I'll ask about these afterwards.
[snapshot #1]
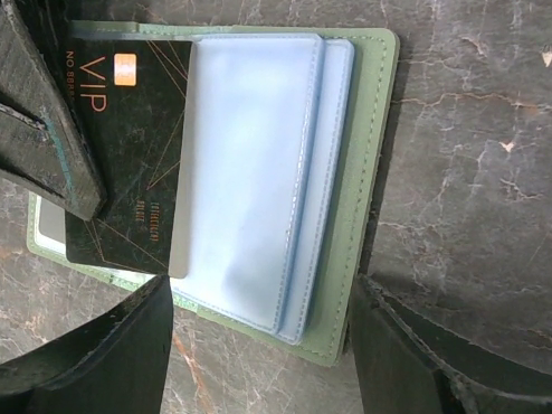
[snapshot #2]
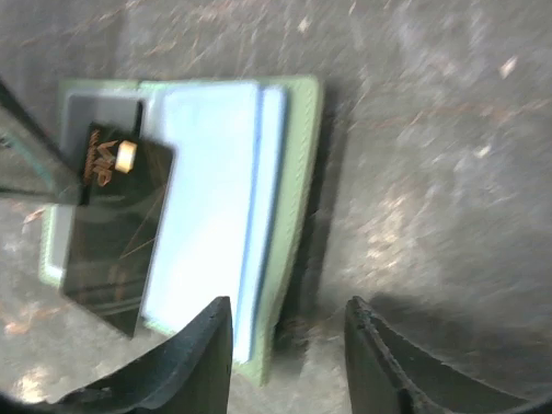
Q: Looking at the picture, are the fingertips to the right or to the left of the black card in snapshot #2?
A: right
